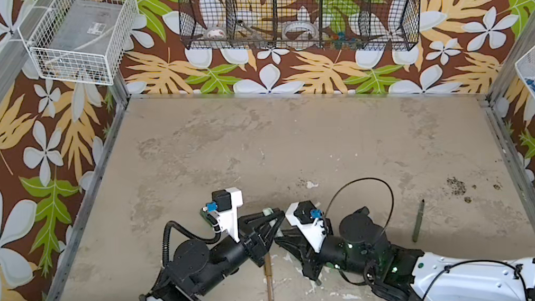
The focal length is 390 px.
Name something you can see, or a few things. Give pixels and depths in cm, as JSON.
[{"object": "grey blue pen", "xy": [416, 231], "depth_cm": 94.2}]
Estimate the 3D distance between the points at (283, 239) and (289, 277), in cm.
17.9
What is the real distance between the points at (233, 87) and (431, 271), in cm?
85.0
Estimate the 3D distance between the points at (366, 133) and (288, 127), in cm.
23.3
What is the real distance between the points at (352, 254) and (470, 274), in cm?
17.7
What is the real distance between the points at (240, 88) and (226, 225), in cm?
64.6
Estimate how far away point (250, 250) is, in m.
0.67
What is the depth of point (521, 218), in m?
0.97
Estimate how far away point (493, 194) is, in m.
1.01
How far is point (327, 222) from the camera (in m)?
0.74
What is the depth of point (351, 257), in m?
0.64
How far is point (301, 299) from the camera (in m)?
0.85
